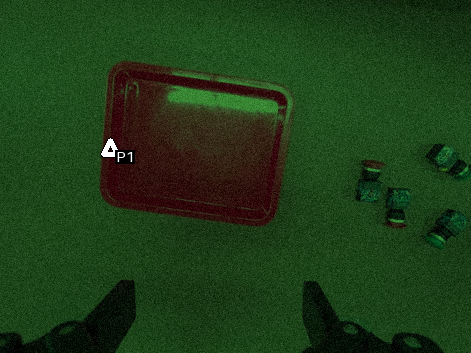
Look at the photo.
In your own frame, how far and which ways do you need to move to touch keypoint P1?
Left by 223 mm, then up by 90 mm, then forward by 362 mm

